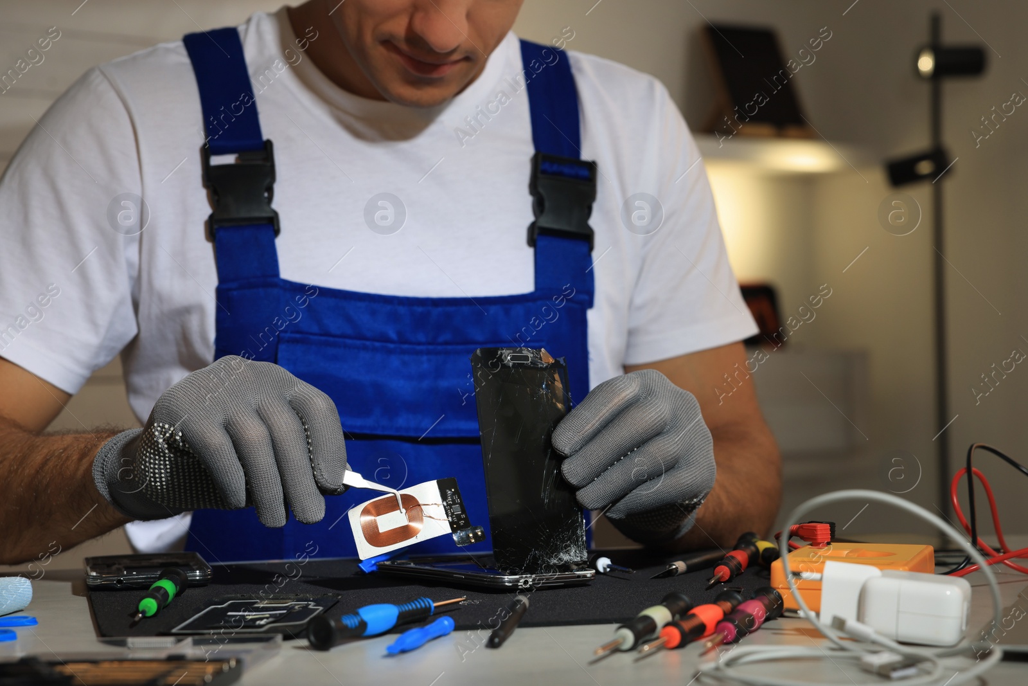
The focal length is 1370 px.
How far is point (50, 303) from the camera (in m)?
1.138
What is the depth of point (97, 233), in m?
1.155
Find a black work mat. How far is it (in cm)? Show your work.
Location: (376, 586)
Edges: (94, 602), (767, 581)
Size in the image = √((767 - 94)² + (602 - 581)²) = 673 px
Physical size ≈ 42.3 cm
Distance from the camera = focal length · physical size / size in the image = 1370 · 42.3 / 673 = 86.1 cm
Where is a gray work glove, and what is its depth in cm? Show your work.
Location: (229, 447)
Edges: (92, 466), (342, 431)
Size in the image = √((342 - 92)² + (466 - 431)²) = 252 px
Physical size ≈ 16.2 cm
Distance from the camera = focal length · physical size / size in the image = 1370 · 16.2 / 252 = 88.1 cm
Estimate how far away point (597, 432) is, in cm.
91.4
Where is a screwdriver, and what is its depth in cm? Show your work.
Location: (369, 622)
Edges: (308, 636), (466, 596)
Size in the image = √((466 - 308)² + (636 - 596)²) = 163 px
Physical size ≈ 8.9 cm
Distance from the camera = focal length · physical size / size in the image = 1370 · 8.9 / 163 = 74.8 cm
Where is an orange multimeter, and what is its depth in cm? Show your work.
Location: (847, 555)
Edges: (771, 580), (933, 550)
Size in the image = √((933 - 771)² + (580 - 550)²) = 165 px
Physical size ≈ 10.3 cm
Distance from the camera = focal length · physical size / size in the image = 1370 · 10.3 / 165 = 85.5 cm
